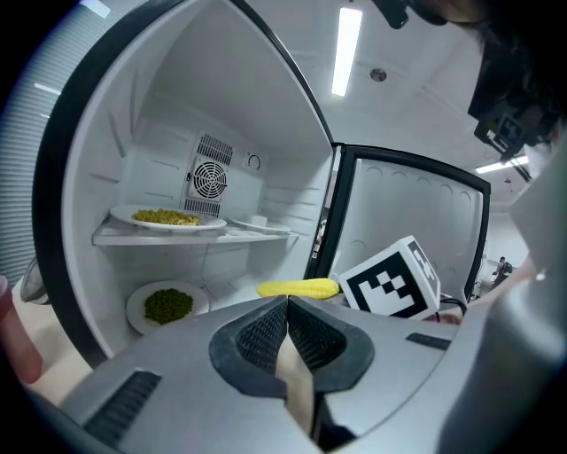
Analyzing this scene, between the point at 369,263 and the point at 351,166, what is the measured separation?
262 millimetres

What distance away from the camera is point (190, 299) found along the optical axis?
0.694 feet

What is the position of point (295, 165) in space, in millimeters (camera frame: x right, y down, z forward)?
(31, -174, 352)

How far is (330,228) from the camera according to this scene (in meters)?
0.304

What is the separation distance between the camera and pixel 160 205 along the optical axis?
19.9cm

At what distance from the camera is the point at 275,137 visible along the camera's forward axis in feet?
0.953

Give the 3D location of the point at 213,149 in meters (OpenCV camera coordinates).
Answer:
(-0.162, -0.178, 0.257)

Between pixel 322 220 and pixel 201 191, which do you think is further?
pixel 322 220

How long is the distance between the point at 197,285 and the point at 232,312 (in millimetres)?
272

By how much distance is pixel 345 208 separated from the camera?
0.284 metres

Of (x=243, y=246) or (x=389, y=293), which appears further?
(x=243, y=246)

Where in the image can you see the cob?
(298,287)

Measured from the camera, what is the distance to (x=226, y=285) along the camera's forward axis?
1.021 feet

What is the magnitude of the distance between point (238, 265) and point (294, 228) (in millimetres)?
215

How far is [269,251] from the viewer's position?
1.278ft

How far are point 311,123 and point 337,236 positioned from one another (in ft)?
0.794

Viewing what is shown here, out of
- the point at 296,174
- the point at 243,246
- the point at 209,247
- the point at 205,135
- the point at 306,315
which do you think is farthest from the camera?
the point at 243,246

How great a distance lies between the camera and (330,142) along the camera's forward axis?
0.277 m
